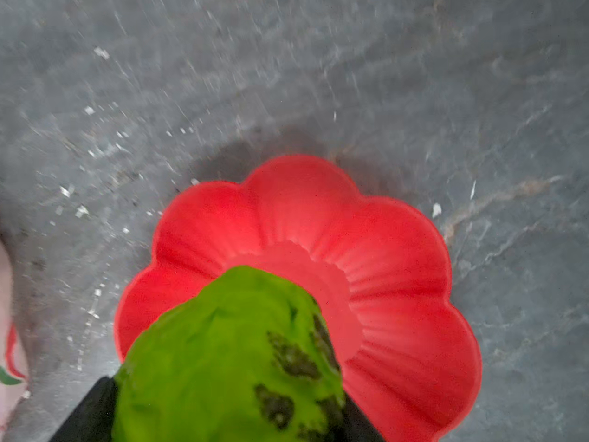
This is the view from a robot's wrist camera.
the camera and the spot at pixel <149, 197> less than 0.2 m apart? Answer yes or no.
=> No.
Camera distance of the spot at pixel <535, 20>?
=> 0.317 m.
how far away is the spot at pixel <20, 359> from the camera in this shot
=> 0.220 m.
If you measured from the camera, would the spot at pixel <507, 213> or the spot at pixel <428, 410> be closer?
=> The spot at pixel <428, 410>.
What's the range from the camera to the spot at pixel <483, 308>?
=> 0.304 m.
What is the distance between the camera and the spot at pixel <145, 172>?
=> 0.265 m.
